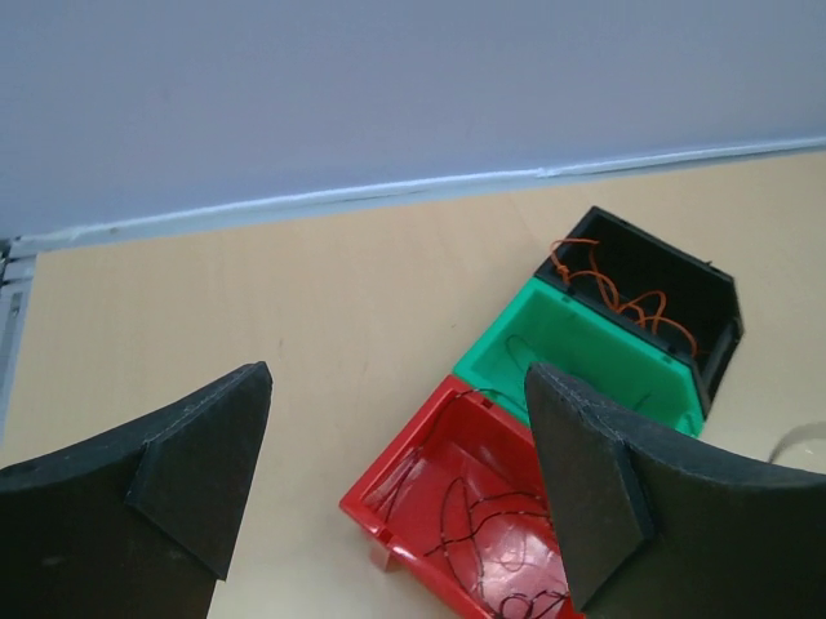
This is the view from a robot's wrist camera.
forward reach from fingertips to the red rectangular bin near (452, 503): 5 centimeters
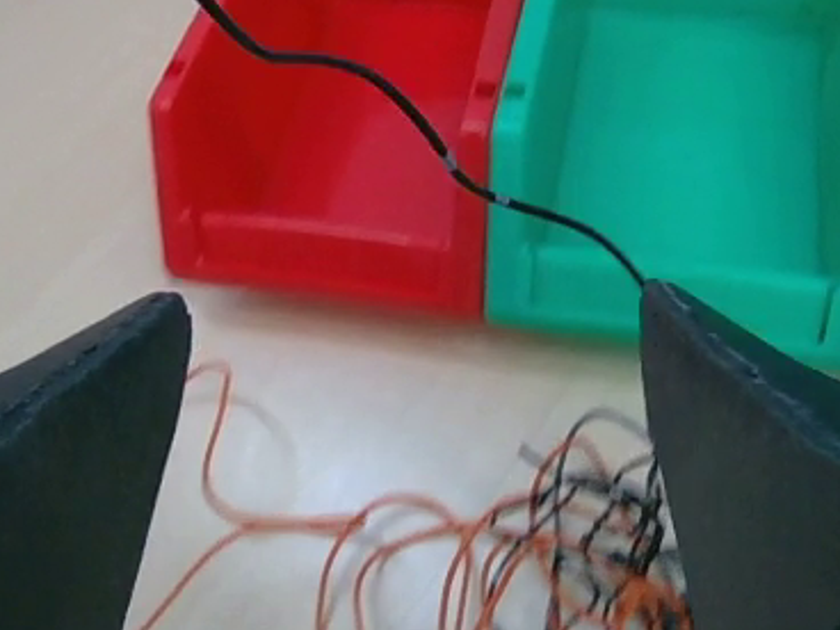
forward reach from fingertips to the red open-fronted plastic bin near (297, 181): 16 centimeters
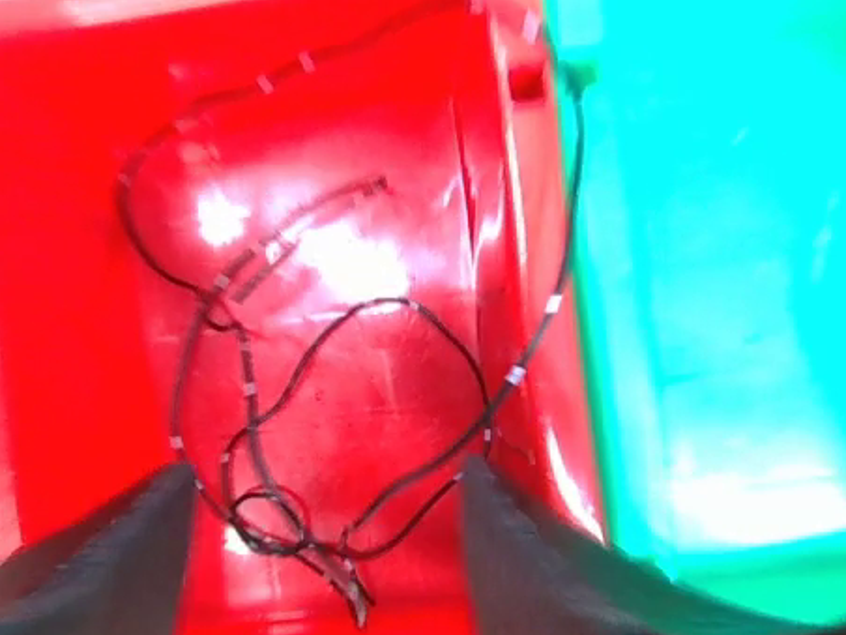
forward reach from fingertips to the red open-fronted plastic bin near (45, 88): 7 centimeters
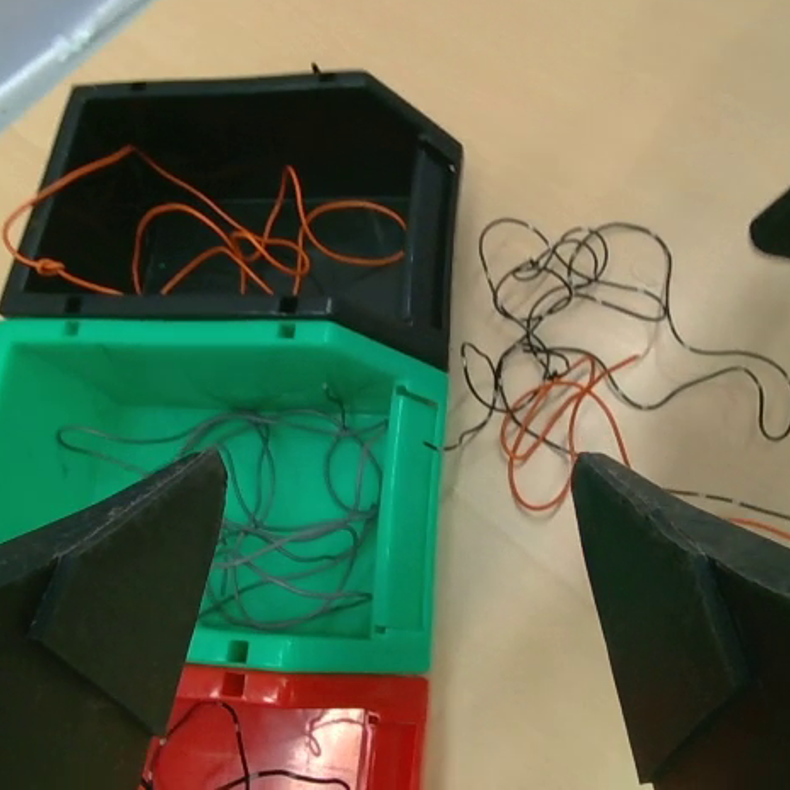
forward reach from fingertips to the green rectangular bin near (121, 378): 10 centimeters
